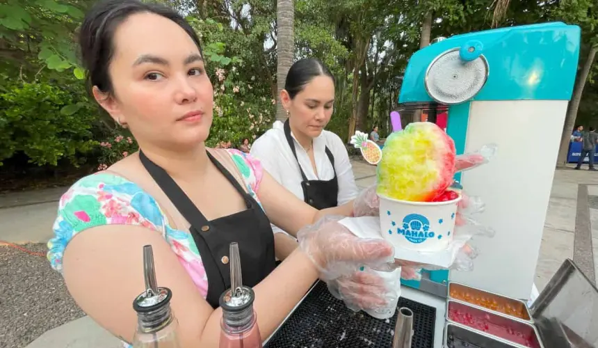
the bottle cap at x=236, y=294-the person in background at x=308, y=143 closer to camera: The bottle cap.
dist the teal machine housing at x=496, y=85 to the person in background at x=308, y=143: 63cm.
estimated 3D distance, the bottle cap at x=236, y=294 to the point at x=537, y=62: 92cm.
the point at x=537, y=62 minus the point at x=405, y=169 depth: 28cm.
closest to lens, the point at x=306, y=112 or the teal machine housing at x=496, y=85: The teal machine housing at x=496, y=85.
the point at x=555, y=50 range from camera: 86cm.
